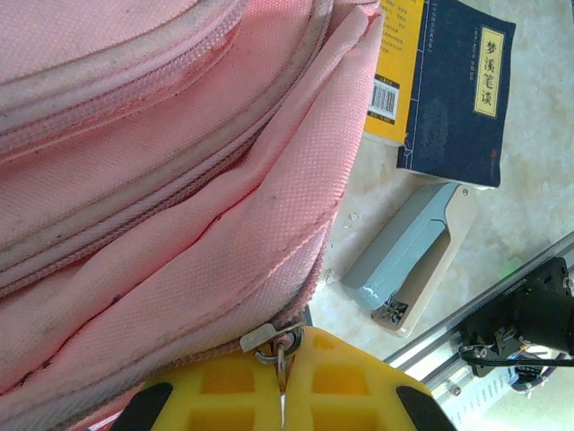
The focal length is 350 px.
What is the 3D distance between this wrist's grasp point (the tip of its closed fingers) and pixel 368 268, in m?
0.22

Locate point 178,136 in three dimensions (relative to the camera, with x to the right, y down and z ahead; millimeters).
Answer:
(-27, -21, 91)

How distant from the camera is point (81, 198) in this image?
3.26 inches

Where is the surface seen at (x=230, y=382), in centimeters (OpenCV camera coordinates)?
(-1.0, 3.2, 6.8)

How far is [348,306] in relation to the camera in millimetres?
322

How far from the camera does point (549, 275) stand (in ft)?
1.44

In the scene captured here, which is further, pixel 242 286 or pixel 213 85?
pixel 213 85

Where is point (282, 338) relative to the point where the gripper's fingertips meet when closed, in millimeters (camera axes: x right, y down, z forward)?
(0, -8, -16)

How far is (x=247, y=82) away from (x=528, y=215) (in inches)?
18.30

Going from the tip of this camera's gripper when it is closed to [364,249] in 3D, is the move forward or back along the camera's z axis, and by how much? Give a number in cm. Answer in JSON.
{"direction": "forward", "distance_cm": 23.4}

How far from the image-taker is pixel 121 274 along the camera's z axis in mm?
77

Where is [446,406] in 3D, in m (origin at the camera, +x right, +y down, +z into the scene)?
(0.180, 0.204, 0.380)

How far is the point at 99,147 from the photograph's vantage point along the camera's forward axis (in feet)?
0.28

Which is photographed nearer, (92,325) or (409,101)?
(92,325)

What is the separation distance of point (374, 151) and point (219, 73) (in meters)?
0.26

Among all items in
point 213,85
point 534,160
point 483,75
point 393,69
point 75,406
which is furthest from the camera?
point 534,160

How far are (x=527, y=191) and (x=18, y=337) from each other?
514 millimetres

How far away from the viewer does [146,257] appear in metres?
0.08

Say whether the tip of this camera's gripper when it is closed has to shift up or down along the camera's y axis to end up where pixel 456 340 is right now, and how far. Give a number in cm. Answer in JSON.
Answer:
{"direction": "down", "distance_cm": 10.1}

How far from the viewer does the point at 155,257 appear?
0.08m

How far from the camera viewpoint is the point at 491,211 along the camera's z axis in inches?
15.94

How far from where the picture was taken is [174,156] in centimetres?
9.0

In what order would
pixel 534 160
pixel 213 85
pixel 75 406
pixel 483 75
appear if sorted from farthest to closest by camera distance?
pixel 534 160
pixel 483 75
pixel 213 85
pixel 75 406

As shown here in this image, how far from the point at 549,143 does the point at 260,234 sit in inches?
20.66

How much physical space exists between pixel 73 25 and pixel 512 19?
500mm

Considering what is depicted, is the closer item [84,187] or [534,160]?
[84,187]

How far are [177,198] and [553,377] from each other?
59.2cm
